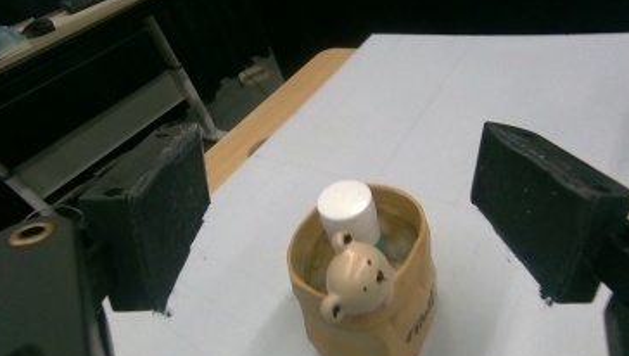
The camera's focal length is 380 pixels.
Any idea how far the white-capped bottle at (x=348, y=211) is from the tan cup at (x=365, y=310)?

4.1 cm

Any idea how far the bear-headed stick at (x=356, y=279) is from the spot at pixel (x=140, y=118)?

167.9 cm

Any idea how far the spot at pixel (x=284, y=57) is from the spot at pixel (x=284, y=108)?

97.3 cm

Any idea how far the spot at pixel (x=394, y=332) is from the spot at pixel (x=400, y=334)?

0.5 cm

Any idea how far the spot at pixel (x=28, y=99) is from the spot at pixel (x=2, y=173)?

26.3 cm

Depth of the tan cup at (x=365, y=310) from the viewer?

15.1 cm

